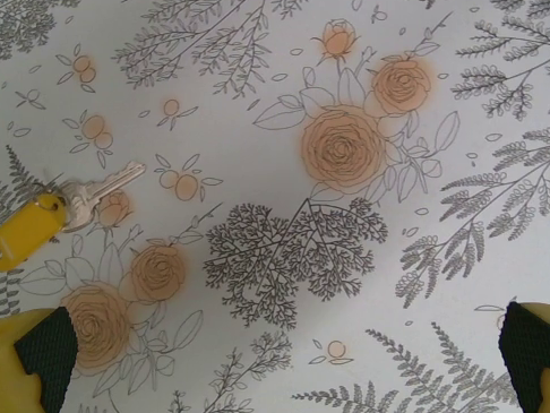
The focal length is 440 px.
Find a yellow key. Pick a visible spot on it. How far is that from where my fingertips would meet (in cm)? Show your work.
Where the fingertips would meet: pixel (288, 326), depth ≈ 9.4 cm
Yellow key: pixel (41, 217), depth ≈ 21.8 cm
Forward = object depth − fingertip depth = 21.8 − 9.4 = 12.4 cm
Right of the fingertips ≈ -12.0 cm
Down from the fingertips ≈ -0.8 cm
Distance = √(forward² + right² + down²) = √(12.4² + (-12.0)² + (-0.8)²) = 17.3 cm
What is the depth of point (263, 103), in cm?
21.9
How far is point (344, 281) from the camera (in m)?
0.198
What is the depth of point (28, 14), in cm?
24.8
